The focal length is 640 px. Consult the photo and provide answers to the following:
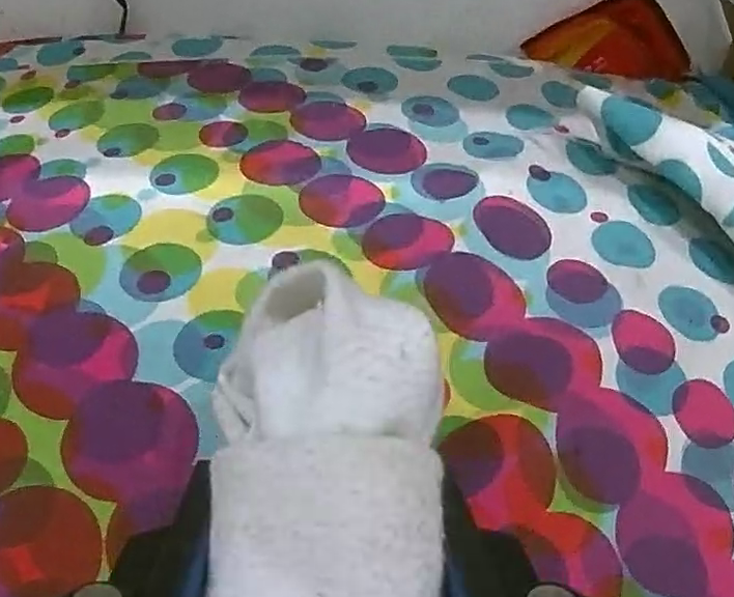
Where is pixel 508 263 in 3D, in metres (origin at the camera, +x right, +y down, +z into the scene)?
(0.045, -0.011, 0.198)

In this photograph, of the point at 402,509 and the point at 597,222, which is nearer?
the point at 402,509

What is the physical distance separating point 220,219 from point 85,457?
9.1cm

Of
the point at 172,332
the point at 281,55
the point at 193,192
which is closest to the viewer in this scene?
the point at 172,332

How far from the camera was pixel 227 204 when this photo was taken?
207 mm

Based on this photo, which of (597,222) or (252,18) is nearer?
(597,222)

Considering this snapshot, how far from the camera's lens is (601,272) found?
19.9cm

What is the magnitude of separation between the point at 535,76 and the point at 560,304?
0.157 m

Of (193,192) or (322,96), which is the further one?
(322,96)

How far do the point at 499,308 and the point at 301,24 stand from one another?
0.194m

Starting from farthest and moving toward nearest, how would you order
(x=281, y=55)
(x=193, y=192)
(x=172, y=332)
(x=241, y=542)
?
(x=281, y=55) → (x=193, y=192) → (x=172, y=332) → (x=241, y=542)

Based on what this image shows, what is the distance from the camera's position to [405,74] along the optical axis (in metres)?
0.281

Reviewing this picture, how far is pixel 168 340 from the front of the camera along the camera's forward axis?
6.53 inches

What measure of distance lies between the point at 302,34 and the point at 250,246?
15.9 centimetres

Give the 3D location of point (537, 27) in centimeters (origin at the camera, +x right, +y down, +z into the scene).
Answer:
(9.0, -14.0, 30.2)

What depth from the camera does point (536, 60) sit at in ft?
1.015

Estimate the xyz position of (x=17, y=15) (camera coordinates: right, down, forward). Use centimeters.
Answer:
(-18.3, -15.3, 27.7)

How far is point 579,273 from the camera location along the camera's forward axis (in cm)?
19.9

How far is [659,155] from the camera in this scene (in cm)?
21.4

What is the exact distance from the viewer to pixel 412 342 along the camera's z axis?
105 mm

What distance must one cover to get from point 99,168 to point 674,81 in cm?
29.0

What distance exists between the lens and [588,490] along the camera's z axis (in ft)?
0.475

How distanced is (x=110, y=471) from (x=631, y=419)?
0.441 feet
